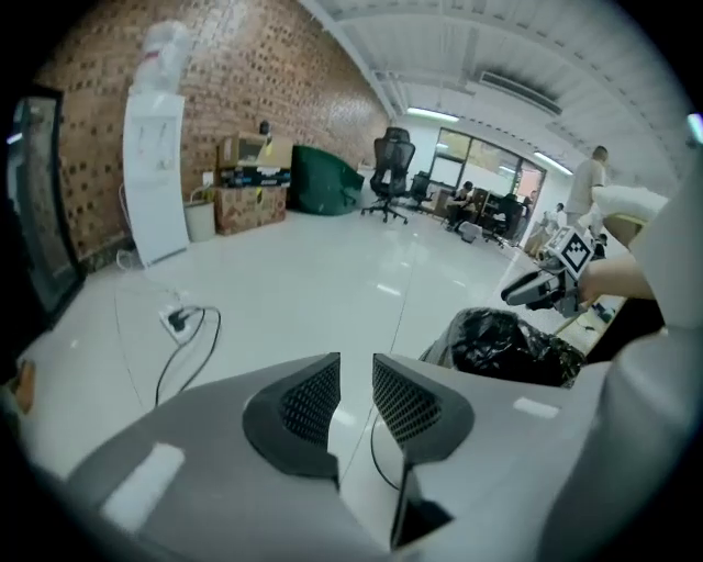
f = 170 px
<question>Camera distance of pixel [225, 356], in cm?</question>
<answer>36.0 cm</answer>
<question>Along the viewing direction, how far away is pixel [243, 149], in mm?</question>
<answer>867 mm</answer>
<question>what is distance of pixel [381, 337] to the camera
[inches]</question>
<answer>20.7 in</answer>
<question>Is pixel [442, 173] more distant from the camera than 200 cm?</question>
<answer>yes</answer>
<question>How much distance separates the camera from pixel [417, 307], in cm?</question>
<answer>69.3 cm</answer>
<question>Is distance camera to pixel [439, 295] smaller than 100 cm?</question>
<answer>yes</answer>
